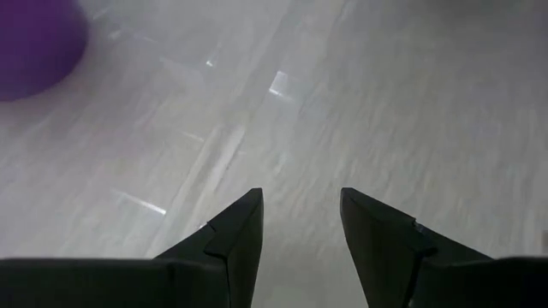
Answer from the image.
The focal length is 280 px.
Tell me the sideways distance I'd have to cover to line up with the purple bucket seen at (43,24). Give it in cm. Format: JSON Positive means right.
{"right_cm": -15.1}

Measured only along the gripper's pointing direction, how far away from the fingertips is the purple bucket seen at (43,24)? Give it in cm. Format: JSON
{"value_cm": 8.6}

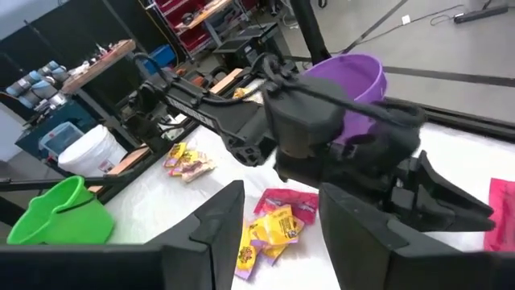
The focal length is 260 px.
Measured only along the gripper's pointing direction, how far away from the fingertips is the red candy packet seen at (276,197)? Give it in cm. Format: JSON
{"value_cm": 28.7}

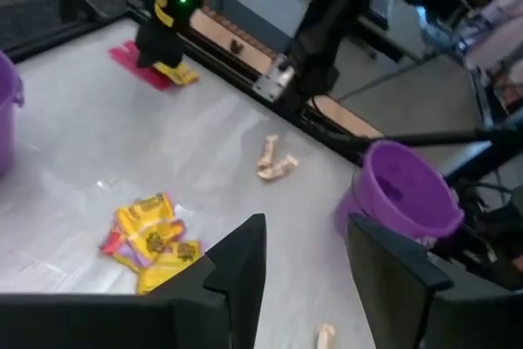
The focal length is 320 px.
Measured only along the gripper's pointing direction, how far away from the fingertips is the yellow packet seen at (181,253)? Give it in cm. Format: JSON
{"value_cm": 22.6}

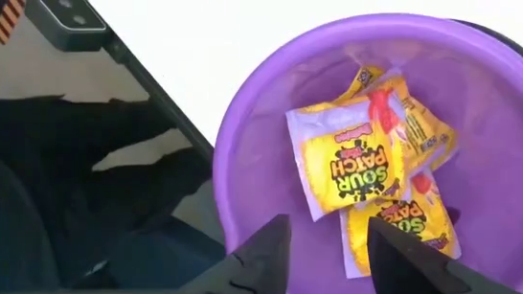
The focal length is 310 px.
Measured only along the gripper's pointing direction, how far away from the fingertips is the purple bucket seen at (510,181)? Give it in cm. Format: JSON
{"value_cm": 5.2}

